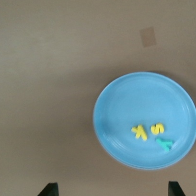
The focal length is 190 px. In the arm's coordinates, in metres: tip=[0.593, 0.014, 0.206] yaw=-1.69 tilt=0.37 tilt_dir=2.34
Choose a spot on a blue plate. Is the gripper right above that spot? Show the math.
Blue plate: at (129, 103)
Going straight down, the gripper lands at: (146, 108)
Gap right in the image ≈ -0.032 m
Gap up in the image ≈ 0.008 m
Image right, in the arm's axes = (cos(yaw), sin(yaw)) = (cos(-1.69), sin(-1.69)) = (-0.119, -0.993)
Image up, in the arm's axes = (-sin(yaw), cos(yaw)) = (0.993, -0.119)
Move = gap right * image right + gap up * image up = -0.032 * (-0.119, -0.993) + 0.008 * (0.993, -0.119) = (0.012, 0.031) m
Target = tip + move = (0.593, 0.014) + (0.012, 0.031) = (0.605, 0.045) m
Distance to move = sqrt(0.012^2 + 0.031^2) = 0.033 m
Lined up (within 0.02 m)? 0.033 >= 0.02, so no
